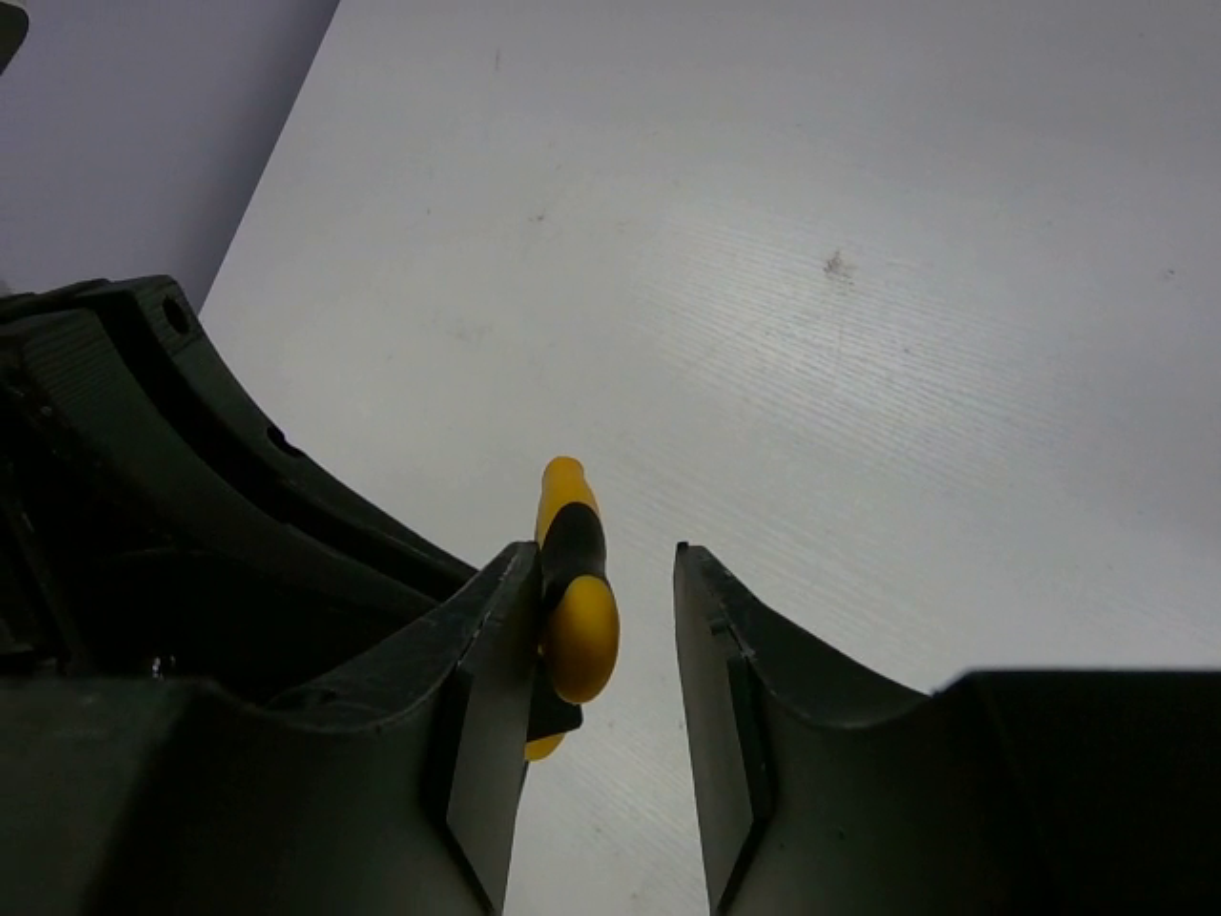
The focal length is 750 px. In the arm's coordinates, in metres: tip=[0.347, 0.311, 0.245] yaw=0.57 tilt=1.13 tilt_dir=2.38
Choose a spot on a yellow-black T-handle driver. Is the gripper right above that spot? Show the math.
Yellow-black T-handle driver: pixel (579, 649)
Where the gripper would land: (604, 559)
Error right in the image ≈ 0.000 m
Error up in the image ≈ -0.017 m
Image right, in the arm's axes = (cos(yaw), sin(yaw)) = (cos(0.57), sin(0.57)) = (0.842, 0.540)
Image up, in the arm's axes = (-sin(yaw), cos(yaw)) = (-0.540, 0.842)
Move = error right * image right + error up * image up = 0.000 * (0.842, 0.540) + (-0.017) * (-0.540, 0.842) = (0.009, -0.014) m
New position = tip + move = (0.347, 0.311) + (0.009, -0.014) = (0.356, 0.297) m
Length of the move = sqrt(0.009^2 + (-0.014)^2) = 0.017 m
Lined up (within 0.02 m)? 0.017 < 0.02, so yes
